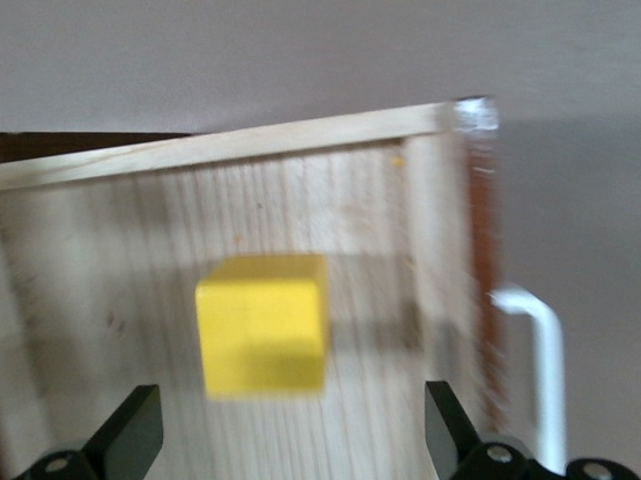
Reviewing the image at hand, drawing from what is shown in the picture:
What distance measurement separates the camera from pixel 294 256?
0.211 m

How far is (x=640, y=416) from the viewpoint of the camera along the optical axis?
0.327 metres

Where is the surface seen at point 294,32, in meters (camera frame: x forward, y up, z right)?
(0.304, 0.143, -0.018)

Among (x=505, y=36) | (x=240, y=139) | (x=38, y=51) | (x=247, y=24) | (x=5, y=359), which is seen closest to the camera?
(x=240, y=139)

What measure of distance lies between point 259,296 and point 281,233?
2.10 inches

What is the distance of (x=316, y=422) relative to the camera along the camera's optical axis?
0.230 meters

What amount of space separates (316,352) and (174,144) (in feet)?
0.319

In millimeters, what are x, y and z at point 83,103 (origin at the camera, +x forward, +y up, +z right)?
(344, 106, -184)

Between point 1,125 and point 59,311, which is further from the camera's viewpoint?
point 1,125

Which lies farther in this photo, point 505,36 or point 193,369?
point 505,36

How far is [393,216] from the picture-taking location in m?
0.207

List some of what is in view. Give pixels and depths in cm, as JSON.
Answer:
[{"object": "yellow block", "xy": [264, 324], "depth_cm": 17.0}]

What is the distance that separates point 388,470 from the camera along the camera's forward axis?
232 millimetres

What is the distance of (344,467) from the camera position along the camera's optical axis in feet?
0.769

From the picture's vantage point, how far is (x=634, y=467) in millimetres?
337

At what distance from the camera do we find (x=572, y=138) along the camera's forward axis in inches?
11.43

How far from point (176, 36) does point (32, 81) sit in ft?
0.418

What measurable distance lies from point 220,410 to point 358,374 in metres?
0.074
